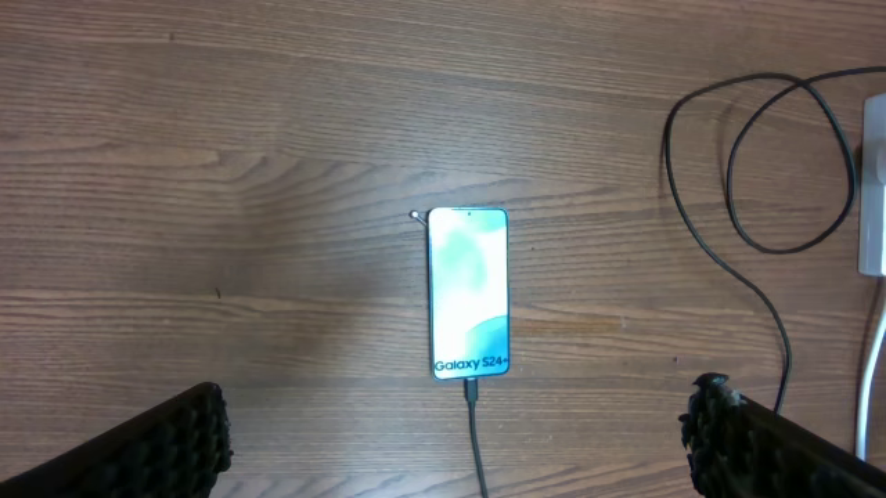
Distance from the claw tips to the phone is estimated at 32 cm.
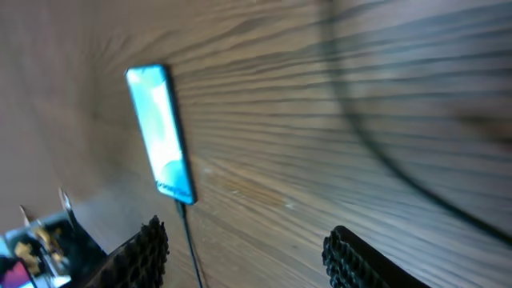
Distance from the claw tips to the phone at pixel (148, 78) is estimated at 23 cm.
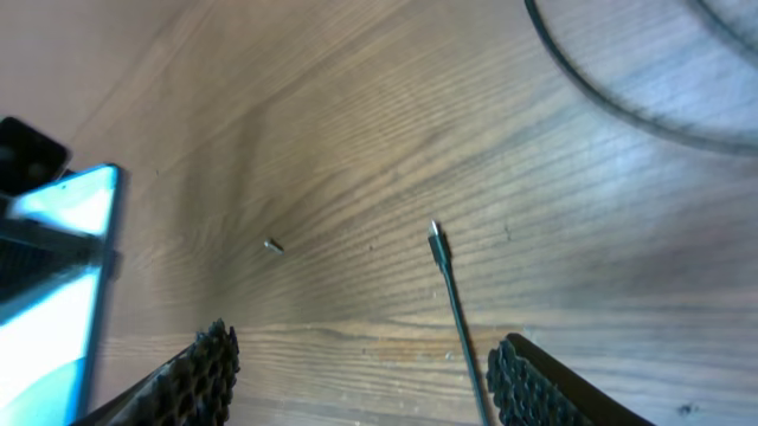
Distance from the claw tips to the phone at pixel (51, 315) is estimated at 16 cm.
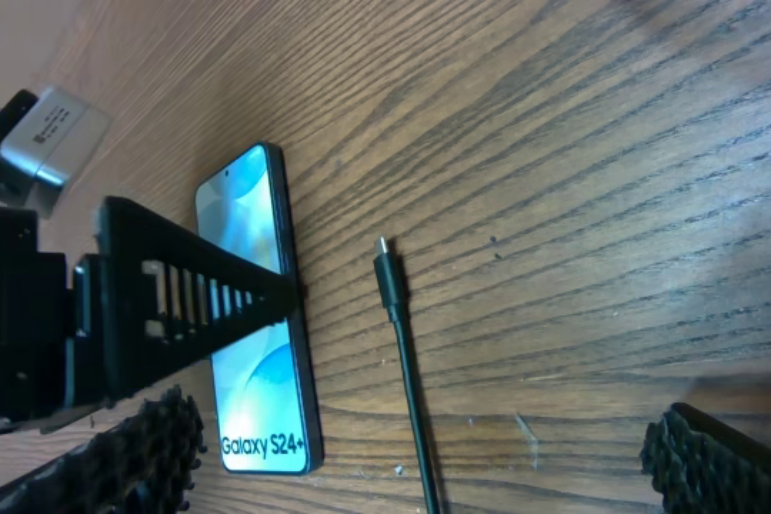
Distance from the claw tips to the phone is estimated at 15 cm.
